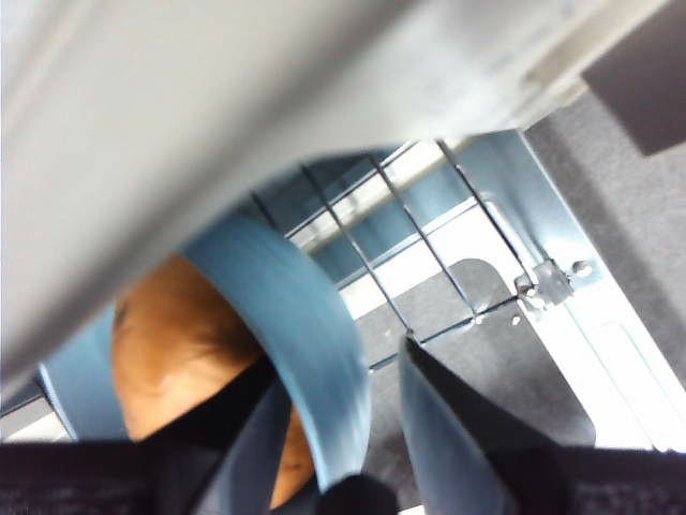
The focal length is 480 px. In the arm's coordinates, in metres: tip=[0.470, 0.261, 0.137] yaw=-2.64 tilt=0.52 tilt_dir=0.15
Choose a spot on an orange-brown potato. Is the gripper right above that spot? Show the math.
Orange-brown potato: at (182, 342)
Spot straight below the gripper: (351, 349)
Gap right in the picture ≈ -0.034 m
Gap up in the picture ≈ 0.005 m
Picture right, in the arm's axes = (cos(yaw), sin(yaw)) = (cos(-2.64), sin(-2.64)) = (-0.877, -0.481)
Picture up, in the arm's axes = (-sin(yaw), cos(yaw)) = (0.481, -0.877)
Move = gap right × picture right + gap up × picture up = -0.034 × (-0.877, -0.481) + 0.005 × (0.481, -0.877) = (0.032, 0.012) m
New position = tip + move = (0.470, 0.261) + (0.032, 0.012) = (0.502, 0.273) m
Distance to move = √(0.032² + 0.012²) = 0.034 m
Lined up (within 0.02 m)? 0.034 ≥ 0.02, so no
